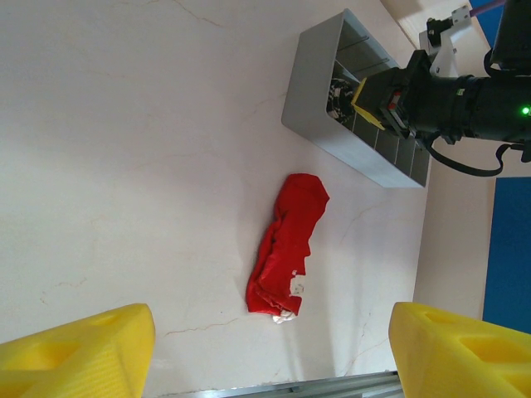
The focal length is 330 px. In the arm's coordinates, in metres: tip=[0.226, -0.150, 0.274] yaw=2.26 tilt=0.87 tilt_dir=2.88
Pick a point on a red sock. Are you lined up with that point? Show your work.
Red sock: pixel (285, 245)
Spot straight below the gripper: (64, 244)
Offset right in the image ≈ 0.255 m
Offset up in the image ≈ -0.024 m
Image right, in the arm's axes = (cos(yaw), sin(yaw)) = (cos(2.26), sin(2.26)) = (-0.636, 0.772)
Image up, in the arm's axes = (-sin(yaw), cos(yaw)) = (-0.772, -0.636)
Move = offset right · image right + offset up · image up = 0.255 · (-0.636, 0.772) + (-0.024) · (-0.772, -0.636) = (-0.144, 0.212) m
Target = tip + move = (0.226, -0.150) + (-0.144, 0.212) = (0.082, 0.062) m
Length of the move = √((-0.144)² + 0.212²) = 0.256 m
Lined up (within 0.02 m)? 0.256 ≥ 0.02, so no
